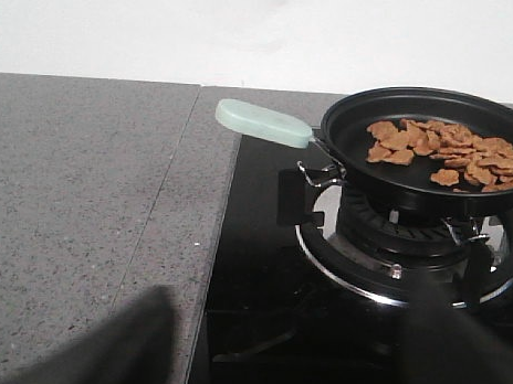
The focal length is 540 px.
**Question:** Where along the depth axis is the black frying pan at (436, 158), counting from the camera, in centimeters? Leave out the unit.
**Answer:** 39.8

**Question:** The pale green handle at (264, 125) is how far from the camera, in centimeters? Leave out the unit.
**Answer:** 33.5

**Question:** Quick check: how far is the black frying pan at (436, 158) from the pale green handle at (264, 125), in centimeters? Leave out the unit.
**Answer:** 13.8

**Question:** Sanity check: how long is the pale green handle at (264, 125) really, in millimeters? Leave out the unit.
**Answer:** 64

